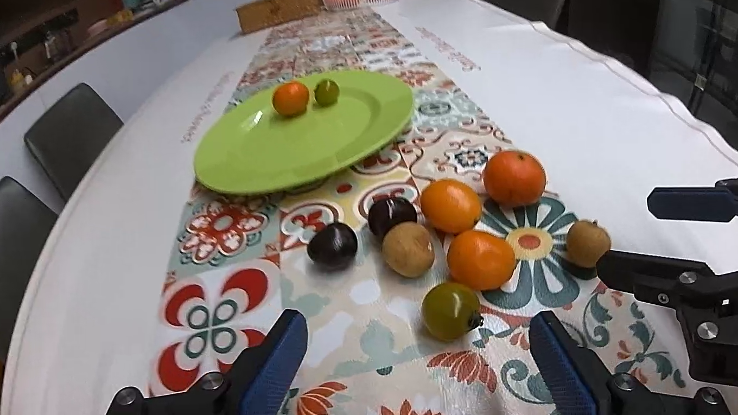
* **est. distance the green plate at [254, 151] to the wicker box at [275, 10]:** 810 millimeters
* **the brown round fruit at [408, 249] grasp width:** 26 millimeters
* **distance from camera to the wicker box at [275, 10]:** 781 millimeters
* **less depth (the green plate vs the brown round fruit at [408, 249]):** The brown round fruit
